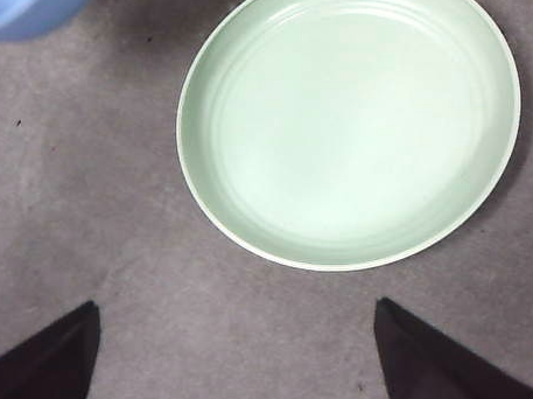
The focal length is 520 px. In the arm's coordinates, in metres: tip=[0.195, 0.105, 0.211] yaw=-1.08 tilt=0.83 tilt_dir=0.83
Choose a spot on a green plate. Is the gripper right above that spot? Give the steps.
Green plate: pixel (350, 104)
Going straight down, the gripper lands at: (352, 372)
Gap right in the picture: about 0.013 m
Gap up in the picture: about 0.161 m
Picture right, in the arm's axes = (cos(yaw), sin(yaw)) = (cos(-1.08), sin(-1.08)) = (0.471, -0.882)
Picture up, in the arm's axes = (-sin(yaw), cos(yaw)) = (0.882, 0.471)
Move = gap right * picture right + gap up * picture up = 0.013 * (0.471, -0.882) + 0.161 * (0.882, 0.471) = (0.148, 0.064) m
Target = tip + move = (0.195, 0.105) + (0.148, 0.064) = (0.343, 0.169) m
Distance to move = sqrt(0.148^2 + 0.064^2) = 0.161 m
Lined up (within 0.02 m)? 0.161 >= 0.02, so no
